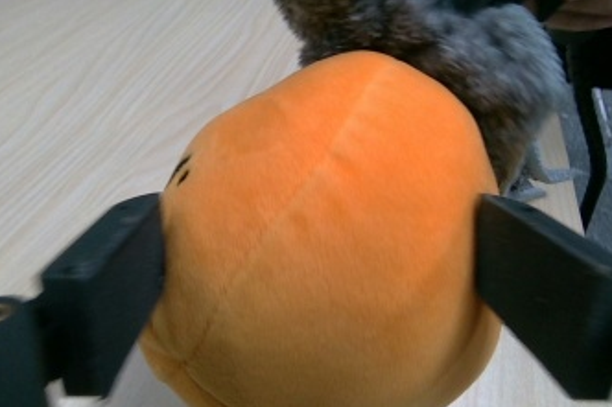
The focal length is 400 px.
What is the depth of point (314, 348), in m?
0.076
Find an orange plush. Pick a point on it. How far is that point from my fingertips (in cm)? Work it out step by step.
Where the fingertips would meet: at (316, 216), depth ≈ 11.4 cm
Orange plush: at (321, 313), depth ≈ 7.7 cm
Forward = object depth − fingertip depth = 7.7 − 11.4 = -3.7 cm
Right of the fingertips ≈ -0.2 cm
Down from the fingertips ≈ 1.6 cm
Total distance = √(forward² + right² + down²) = √((-3.7)² + (-0.2)² + 1.6²) = 4.0 cm
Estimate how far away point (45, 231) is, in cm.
21.4
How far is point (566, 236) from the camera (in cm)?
7.2
